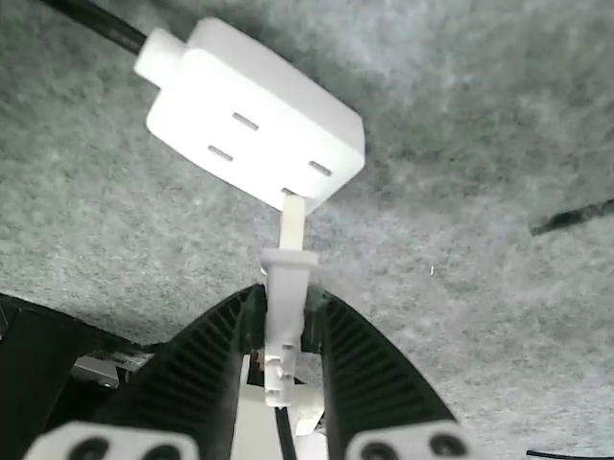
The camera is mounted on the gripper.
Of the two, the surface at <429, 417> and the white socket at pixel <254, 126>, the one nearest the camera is the surface at <429, 417>.
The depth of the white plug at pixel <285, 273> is 11.1 cm.
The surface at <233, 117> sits 10.2 cm from the camera.
